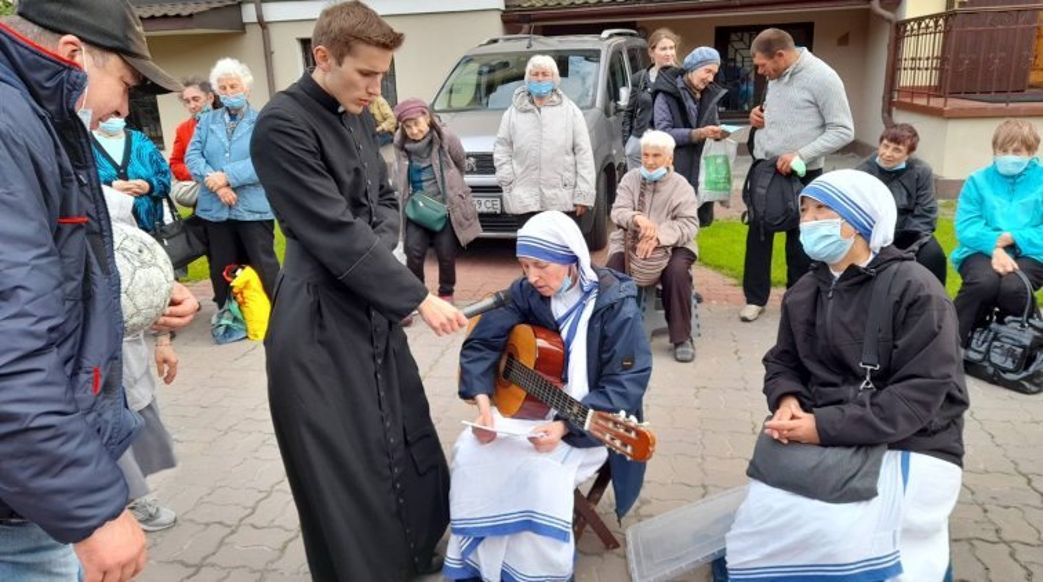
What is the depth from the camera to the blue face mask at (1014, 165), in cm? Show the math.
Edge pixels: (992, 161), (1028, 165)
True size parallel to the image plane ≈ 23.1 cm
Size in pixels = √((1028 - 992)² + (165 - 161)²) = 36 px
Focal length ≈ 750 px
Distance = focal length · true size / size in pixels = 750 · 23.1 / 36 = 481.2 cm
